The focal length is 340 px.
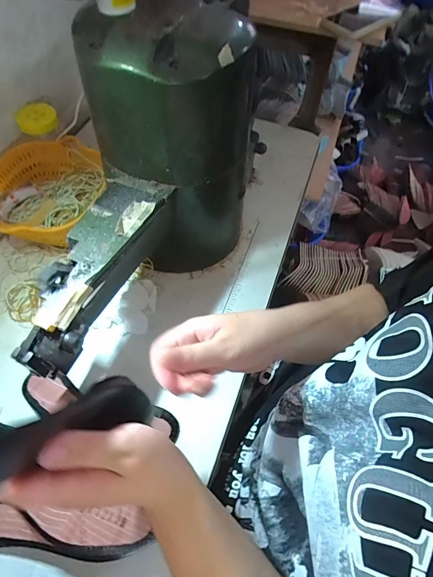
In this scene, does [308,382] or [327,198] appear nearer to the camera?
[308,382]

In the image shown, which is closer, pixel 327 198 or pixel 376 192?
pixel 327 198

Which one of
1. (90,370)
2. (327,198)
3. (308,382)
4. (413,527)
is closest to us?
(413,527)

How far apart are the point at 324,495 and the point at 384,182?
1646mm

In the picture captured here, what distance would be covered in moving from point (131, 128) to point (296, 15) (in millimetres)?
507

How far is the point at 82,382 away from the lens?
0.471 meters

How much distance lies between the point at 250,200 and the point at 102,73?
0.400m

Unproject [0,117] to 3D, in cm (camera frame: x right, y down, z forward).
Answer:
(-37.7, -29.9, 58.9)

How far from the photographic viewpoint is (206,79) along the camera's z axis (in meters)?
0.332

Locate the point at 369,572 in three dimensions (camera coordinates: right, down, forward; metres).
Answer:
(0.087, 0.161, 0.191)

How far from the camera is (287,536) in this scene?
314 mm

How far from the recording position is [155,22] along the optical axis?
1.100ft

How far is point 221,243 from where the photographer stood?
1.917 ft

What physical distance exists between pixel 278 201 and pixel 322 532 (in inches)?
23.76

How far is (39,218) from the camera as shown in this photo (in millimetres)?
539

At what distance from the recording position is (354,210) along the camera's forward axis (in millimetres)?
1473

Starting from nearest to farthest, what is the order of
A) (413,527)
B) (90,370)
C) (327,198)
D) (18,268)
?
(413,527) < (90,370) < (18,268) < (327,198)

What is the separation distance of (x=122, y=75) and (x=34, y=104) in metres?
0.386

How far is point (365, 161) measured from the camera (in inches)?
68.59

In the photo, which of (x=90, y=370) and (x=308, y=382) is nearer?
(x=308, y=382)

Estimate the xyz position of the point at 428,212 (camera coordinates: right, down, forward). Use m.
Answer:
(0.924, -0.330, 1.474)

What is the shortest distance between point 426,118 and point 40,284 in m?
2.123

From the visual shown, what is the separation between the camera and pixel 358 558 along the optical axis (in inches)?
7.91
